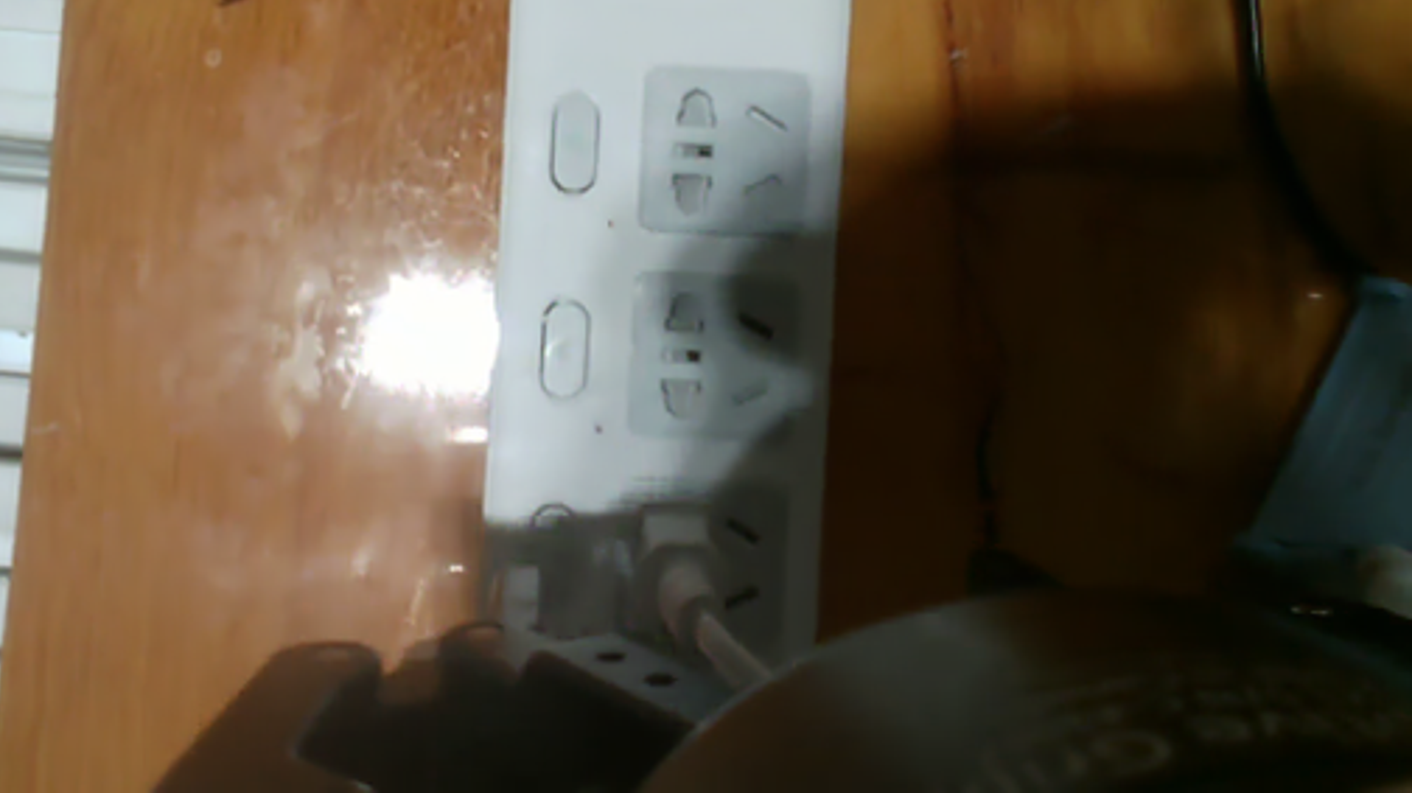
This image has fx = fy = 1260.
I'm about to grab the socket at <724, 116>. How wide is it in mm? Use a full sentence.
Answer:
Width-wise, the socket at <724, 116> comes in at 34 mm.
